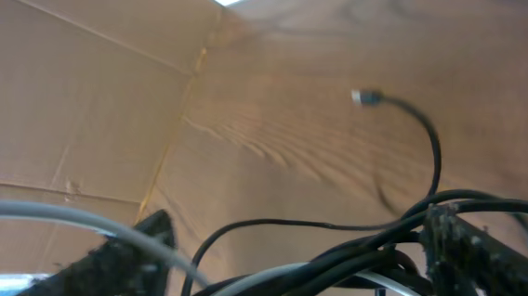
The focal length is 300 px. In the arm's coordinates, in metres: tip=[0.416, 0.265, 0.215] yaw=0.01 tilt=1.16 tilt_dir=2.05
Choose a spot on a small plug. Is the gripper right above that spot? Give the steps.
Small plug: at (365, 97)
Spot straight below the gripper: (501, 280)
Error right in the image: about -0.085 m
Error up in the image: about 0.209 m
Image right, in the arm's axes = (cos(yaw), sin(yaw)) = (cos(0.01), sin(0.01)) = (1.000, 0.010)
Image up, in the arm's axes = (-sin(yaw), cos(yaw)) = (-0.010, 1.000)
Move = error right * image right + error up * image up = -0.085 * (1.000, 0.010) + 0.209 * (-0.010, 1.000) = (-0.087, 0.208) m
Target = tip + move = (0.416, 0.265) + (-0.087, 0.208) = (0.329, 0.473) m
Length of the move = sqrt((-0.087)^2 + 0.208^2) = 0.225 m
Lined up (within 0.02 m)? 0.225 >= 0.02, so no
